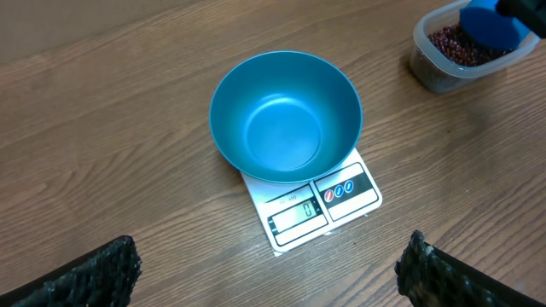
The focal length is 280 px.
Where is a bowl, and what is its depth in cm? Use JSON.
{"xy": [285, 118], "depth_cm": 37.1}
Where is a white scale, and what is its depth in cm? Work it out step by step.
Position in the image: (304, 209)
Endpoints: (258, 215), (367, 169)
Apparent span = sqrt((367 - 258)^2 + (215 - 169)^2) = 118 px
True span ≈ 15.3 cm
Depth = focal length * true span / apparent span = 280 * 15.3 / 118 = 36.3 cm
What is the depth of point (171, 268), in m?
0.335
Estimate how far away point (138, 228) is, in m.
0.354
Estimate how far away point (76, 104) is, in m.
0.432
